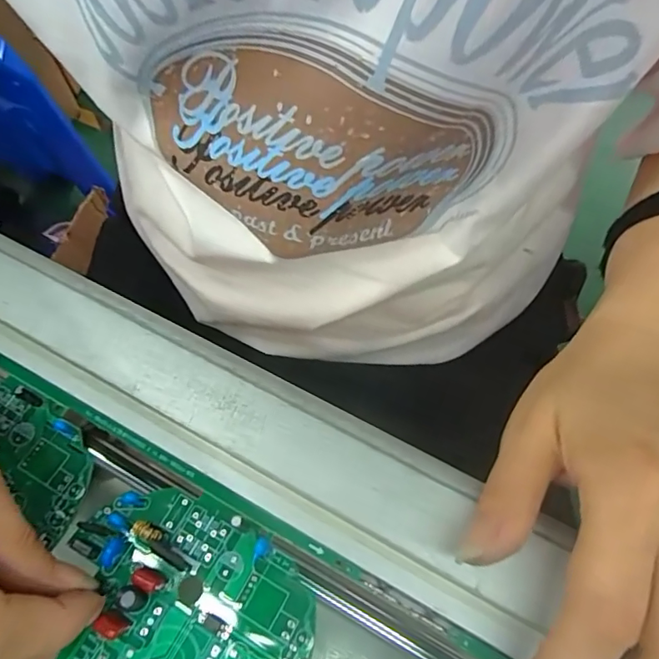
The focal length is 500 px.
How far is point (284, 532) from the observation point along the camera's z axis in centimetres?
18.4

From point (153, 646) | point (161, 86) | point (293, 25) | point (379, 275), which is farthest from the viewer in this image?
point (379, 275)

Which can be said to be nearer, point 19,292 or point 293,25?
point 293,25

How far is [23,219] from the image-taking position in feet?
4.05

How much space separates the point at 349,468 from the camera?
185 millimetres

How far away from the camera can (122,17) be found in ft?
0.64

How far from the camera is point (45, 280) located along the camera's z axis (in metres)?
0.23

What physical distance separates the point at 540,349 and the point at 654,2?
0.34 m

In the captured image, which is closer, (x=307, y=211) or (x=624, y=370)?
(x=624, y=370)

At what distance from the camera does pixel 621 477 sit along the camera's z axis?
0.479ft

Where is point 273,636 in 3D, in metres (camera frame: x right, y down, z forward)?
(-0.020, 0.108, 0.167)

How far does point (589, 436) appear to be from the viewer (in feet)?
0.54

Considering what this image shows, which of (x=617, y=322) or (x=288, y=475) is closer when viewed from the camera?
(x=288, y=475)

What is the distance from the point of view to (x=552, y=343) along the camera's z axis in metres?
0.47

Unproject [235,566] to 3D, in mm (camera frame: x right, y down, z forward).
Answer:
(-35, 88, 179)

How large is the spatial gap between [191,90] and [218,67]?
0.064ft

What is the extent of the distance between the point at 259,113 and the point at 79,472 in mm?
165

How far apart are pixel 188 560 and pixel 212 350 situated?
83 millimetres

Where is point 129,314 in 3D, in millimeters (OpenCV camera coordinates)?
(-88, -6, 222)

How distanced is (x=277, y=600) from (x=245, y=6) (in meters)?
0.21

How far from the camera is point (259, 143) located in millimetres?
220

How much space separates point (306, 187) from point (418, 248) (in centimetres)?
7.8

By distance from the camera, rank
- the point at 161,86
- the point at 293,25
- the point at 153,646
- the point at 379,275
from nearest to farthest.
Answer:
the point at 153,646, the point at 293,25, the point at 161,86, the point at 379,275
